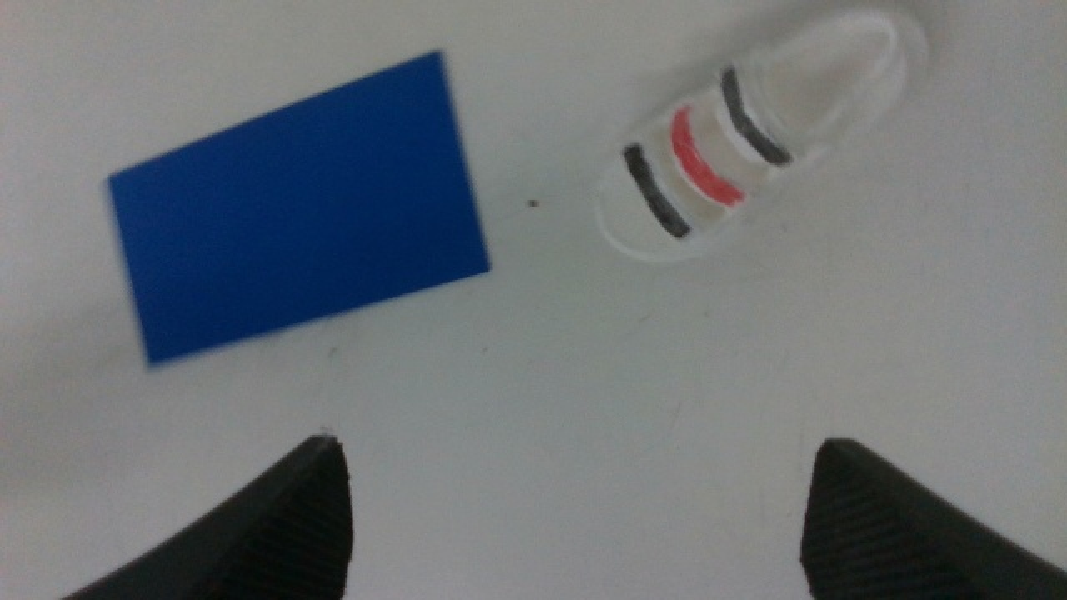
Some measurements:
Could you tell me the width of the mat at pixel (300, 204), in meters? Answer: It measures about 0.100m.
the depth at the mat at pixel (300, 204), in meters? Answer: Depth: 0.357m.
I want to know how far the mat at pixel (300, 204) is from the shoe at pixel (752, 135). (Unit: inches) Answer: Looks like 8.3in.
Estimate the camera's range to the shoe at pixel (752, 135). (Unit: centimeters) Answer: Its depth is about 24.6cm.
